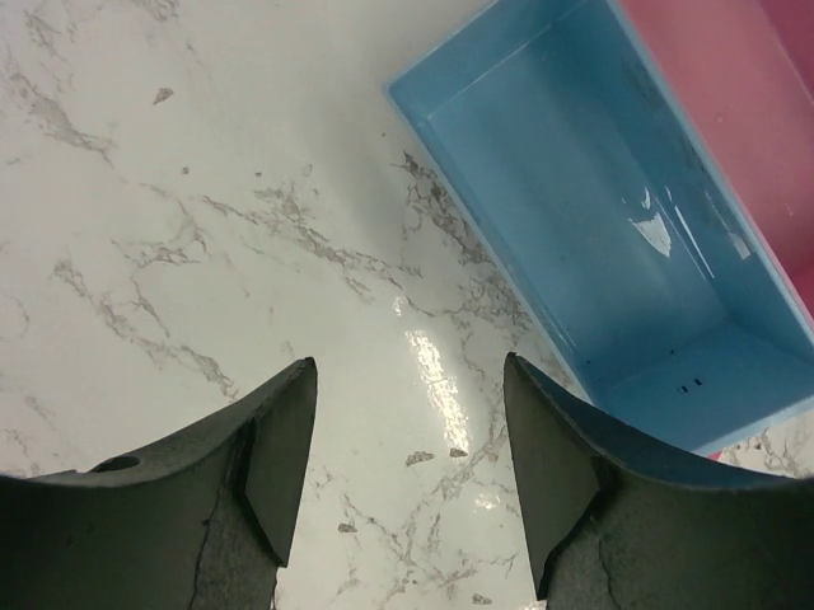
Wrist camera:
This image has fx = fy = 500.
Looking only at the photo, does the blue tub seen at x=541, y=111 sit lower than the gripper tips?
No

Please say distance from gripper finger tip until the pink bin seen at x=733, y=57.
Roughly 0.196 m

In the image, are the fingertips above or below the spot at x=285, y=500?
Above

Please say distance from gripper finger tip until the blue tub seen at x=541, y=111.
Roughly 0.144 m

